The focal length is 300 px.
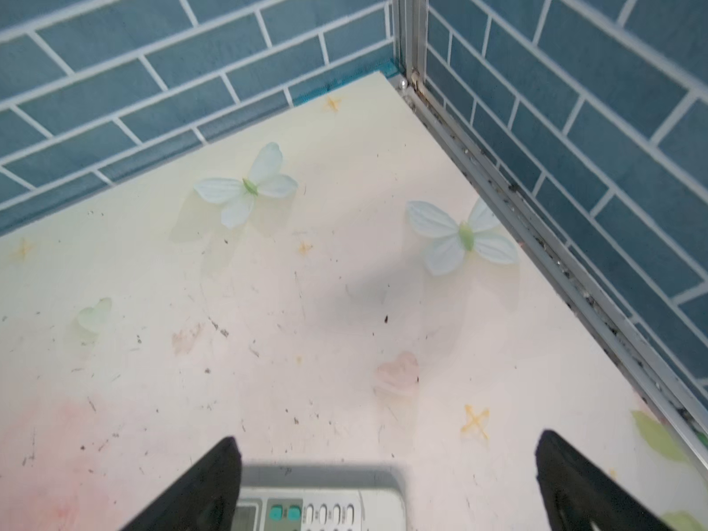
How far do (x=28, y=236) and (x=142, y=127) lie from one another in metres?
0.167

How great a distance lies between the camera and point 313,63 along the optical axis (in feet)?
1.329

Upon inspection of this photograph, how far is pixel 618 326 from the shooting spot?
0.854 feet

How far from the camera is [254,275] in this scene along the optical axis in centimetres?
30.5

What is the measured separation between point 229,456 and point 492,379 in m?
0.204

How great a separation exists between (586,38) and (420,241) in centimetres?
18.9

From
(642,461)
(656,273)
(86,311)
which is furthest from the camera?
(86,311)

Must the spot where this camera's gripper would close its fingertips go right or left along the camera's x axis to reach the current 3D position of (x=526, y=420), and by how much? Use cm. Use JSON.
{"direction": "right", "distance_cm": 12.3}

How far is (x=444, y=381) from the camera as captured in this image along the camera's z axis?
0.765 feet

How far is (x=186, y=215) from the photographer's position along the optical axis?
35.3 centimetres

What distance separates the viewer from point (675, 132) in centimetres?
17.8

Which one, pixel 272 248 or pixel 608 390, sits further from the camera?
pixel 272 248

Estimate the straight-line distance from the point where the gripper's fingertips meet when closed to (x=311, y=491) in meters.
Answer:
0.167

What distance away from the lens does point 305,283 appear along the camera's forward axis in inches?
11.49

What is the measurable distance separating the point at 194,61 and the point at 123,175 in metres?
0.170

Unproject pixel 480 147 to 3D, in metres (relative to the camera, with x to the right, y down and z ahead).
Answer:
(0.166, -0.143, 0.380)

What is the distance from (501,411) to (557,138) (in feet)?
0.770

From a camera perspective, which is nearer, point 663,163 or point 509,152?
point 663,163

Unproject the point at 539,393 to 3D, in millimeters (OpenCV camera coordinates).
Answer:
(145, 94, 216)

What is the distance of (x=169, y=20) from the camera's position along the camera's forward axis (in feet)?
1.061

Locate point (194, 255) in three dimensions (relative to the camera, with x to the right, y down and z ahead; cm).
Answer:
(-16.2, -0.9, 32.8)

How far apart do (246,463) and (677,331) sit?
1.202 feet

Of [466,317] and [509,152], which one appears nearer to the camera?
[466,317]

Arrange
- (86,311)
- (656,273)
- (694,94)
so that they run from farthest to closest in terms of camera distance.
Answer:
(86,311) → (656,273) → (694,94)

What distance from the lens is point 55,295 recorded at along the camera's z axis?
0.335m

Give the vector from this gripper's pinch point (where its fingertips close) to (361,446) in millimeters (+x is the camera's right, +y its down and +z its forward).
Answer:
(-2, 75, 133)

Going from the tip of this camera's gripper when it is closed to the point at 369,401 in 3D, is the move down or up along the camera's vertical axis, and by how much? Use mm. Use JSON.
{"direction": "down", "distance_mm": 49}
